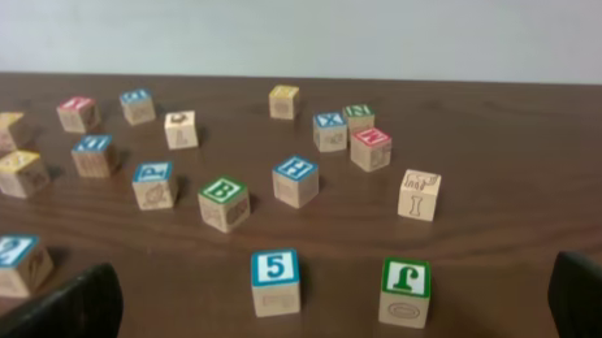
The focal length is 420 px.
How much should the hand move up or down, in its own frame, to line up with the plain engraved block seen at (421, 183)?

105 millimetres down

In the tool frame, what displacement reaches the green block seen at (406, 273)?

51 millimetres right, 118 millimetres down, 140 millimetres forward

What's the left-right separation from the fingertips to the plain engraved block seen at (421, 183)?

78 millimetres right

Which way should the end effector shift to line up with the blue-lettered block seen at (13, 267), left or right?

left

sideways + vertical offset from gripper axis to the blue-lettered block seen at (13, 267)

207 millimetres left, 117 millimetres down

